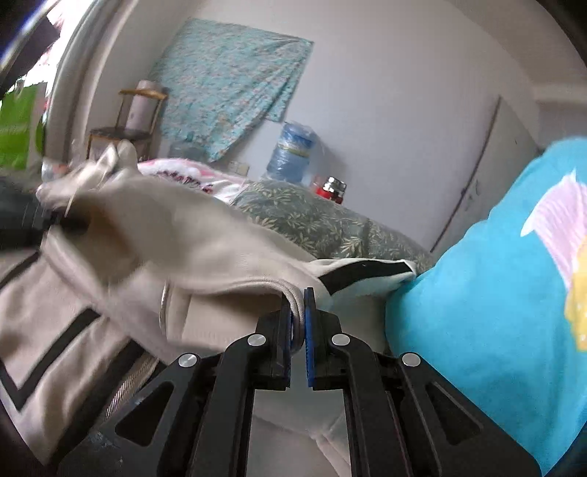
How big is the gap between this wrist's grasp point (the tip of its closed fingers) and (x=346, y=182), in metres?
1.560

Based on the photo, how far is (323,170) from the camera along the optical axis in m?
1.561

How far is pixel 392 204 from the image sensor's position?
5.210 ft

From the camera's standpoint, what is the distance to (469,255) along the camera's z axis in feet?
0.482

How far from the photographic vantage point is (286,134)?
1321 millimetres

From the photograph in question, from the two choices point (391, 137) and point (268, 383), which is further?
point (391, 137)

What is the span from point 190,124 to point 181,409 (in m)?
1.911

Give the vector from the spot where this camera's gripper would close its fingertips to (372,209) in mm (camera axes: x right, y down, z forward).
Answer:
(571, -273, 1494)

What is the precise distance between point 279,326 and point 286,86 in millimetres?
1714

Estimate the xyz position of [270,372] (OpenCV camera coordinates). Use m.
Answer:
(-0.008, 0.041, 0.062)

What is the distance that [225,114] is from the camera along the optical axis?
1451 mm

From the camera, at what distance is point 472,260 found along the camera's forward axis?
0.462 ft

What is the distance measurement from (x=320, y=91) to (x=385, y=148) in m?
0.621

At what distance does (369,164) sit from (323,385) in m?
1.647

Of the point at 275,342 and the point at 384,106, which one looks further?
the point at 384,106

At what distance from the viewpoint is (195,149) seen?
1552 mm

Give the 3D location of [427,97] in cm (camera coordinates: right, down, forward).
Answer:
(101.1, -110.6, 125.2)

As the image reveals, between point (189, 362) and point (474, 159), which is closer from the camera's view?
point (189, 362)

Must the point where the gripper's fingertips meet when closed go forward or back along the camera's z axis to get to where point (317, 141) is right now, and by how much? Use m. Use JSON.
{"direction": "forward", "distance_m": 1.356}

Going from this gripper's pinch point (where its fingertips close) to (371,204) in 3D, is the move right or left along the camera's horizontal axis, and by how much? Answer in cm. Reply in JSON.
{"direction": "right", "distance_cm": 56.1}

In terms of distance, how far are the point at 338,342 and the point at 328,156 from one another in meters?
1.597

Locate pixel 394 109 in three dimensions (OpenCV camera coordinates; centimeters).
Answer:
(72.3, -96.7, 133.2)

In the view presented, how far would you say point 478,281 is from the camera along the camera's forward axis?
126 millimetres

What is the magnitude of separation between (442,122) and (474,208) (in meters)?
0.756

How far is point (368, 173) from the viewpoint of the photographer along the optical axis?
152.8cm
